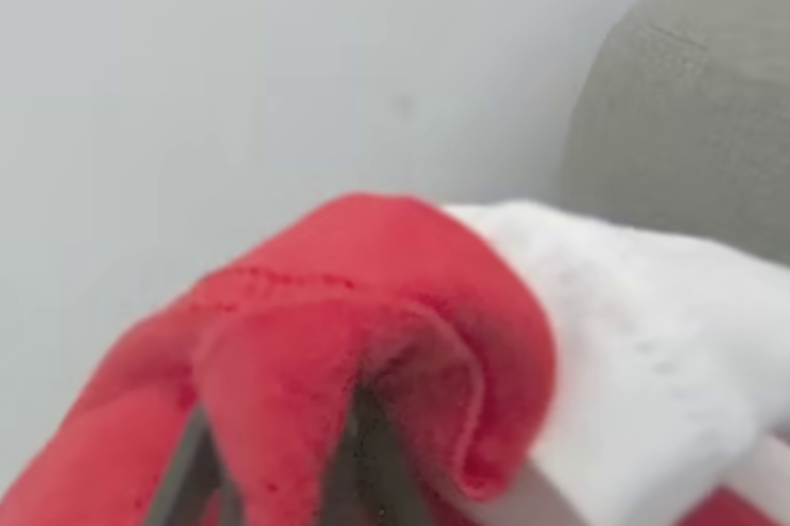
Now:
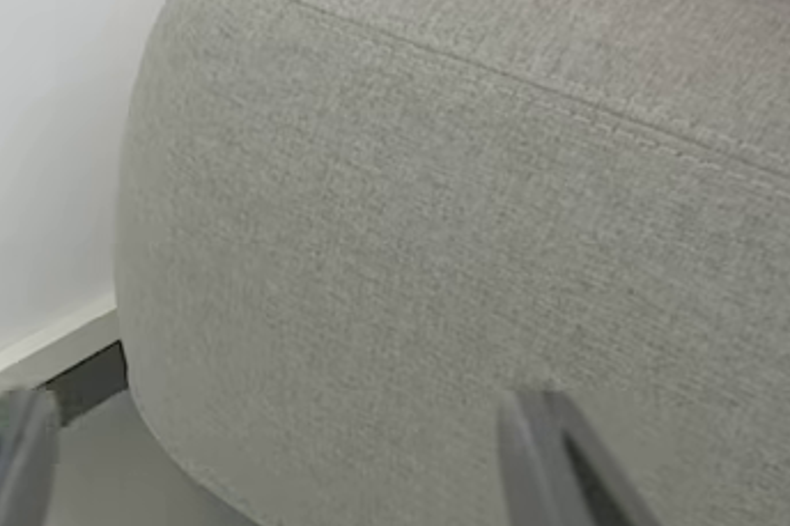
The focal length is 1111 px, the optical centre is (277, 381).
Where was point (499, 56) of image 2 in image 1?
out of view
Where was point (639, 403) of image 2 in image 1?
out of view
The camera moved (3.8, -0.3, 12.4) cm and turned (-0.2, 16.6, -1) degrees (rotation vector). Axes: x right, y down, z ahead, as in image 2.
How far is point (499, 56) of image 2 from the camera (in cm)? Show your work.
In image 1: out of view, so can't triangulate
Depth ≈ 33.2 cm
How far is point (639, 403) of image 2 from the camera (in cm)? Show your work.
In image 1: out of view, so can't triangulate
Depth ≈ 31.3 cm
